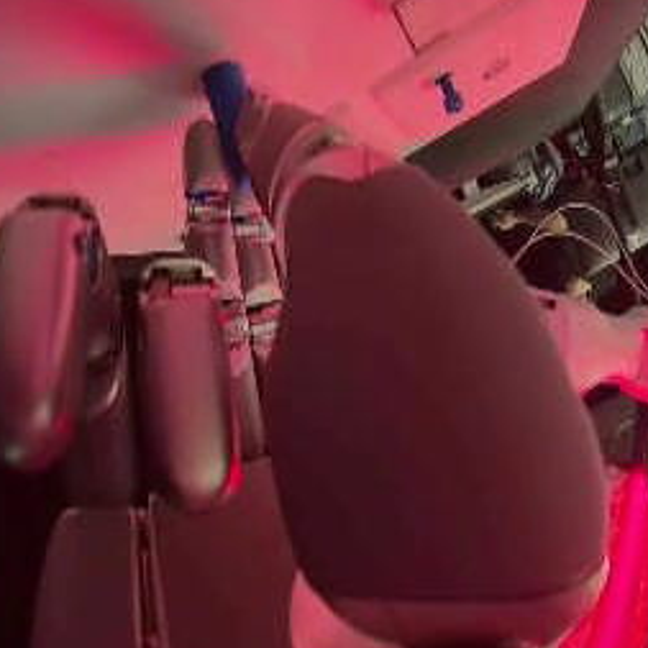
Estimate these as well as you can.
Question: depth of the point at (326, 106)
1) 14 inches
2) 7 inches
3) 2 inches
4) 4 inches
Answer: 2

Question: I'm wondering how far the point at (469, 85) is from the point at (326, 106).
1) 3 inches
2) 5 inches
Answer: 2

Question: Of the point at (534, 57) and the point at (78, 88), is the latter farther from the camera?
1) Yes
2) No
Answer: 2

